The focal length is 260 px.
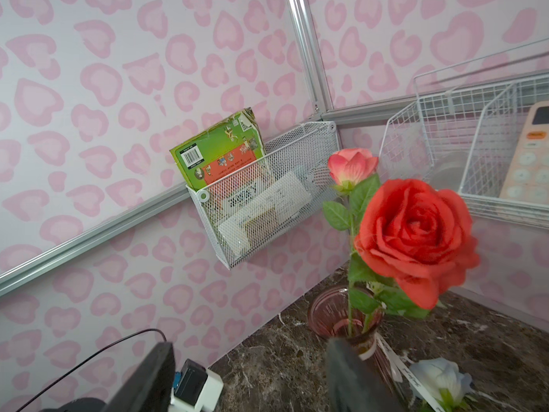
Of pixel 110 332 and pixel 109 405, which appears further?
pixel 110 332

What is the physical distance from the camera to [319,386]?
51.7 cm

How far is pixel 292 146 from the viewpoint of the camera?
608mm

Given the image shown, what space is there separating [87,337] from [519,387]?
0.779 metres

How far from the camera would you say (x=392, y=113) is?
1.769 ft

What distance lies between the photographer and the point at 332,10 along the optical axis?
58.5 centimetres

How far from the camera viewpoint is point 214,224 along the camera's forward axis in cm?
51.6

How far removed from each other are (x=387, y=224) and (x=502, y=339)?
0.477 meters

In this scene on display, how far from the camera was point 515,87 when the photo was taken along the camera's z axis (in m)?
0.376

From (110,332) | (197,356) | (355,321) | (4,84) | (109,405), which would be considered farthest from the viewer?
(197,356)

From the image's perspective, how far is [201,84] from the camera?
1.853 ft

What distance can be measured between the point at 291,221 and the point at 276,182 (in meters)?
0.090

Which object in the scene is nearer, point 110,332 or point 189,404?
point 189,404

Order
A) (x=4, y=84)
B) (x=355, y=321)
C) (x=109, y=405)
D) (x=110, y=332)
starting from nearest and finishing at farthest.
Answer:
(x=109, y=405)
(x=355, y=321)
(x=4, y=84)
(x=110, y=332)

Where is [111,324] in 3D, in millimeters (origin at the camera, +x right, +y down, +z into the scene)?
(-368, 248, 547)

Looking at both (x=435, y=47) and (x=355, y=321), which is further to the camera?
(x=435, y=47)

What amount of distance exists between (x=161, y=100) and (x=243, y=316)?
1.807 ft

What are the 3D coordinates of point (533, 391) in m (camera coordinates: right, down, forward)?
(0.374, 0.254, 0.428)

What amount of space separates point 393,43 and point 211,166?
408 mm

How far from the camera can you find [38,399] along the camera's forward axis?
1.617 feet

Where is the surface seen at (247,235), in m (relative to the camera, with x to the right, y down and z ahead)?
(-0.058, 0.056, 0.538)

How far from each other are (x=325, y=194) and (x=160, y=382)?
591 millimetres

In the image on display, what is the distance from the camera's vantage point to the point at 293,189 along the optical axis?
60.8 centimetres
